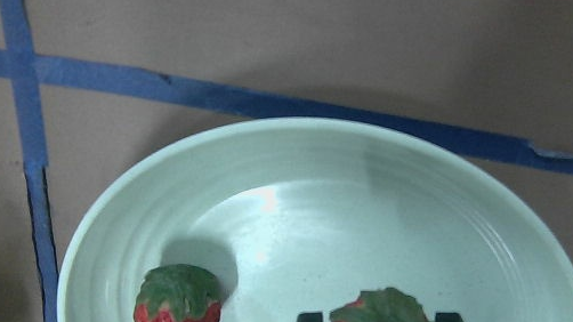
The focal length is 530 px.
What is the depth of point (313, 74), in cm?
17.3
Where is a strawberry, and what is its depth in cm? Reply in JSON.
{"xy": [177, 312], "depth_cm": 18.7}
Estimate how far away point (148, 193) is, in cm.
17.8
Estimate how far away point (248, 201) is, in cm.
18.8
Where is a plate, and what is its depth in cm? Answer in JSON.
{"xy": [308, 212], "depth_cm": 19.0}
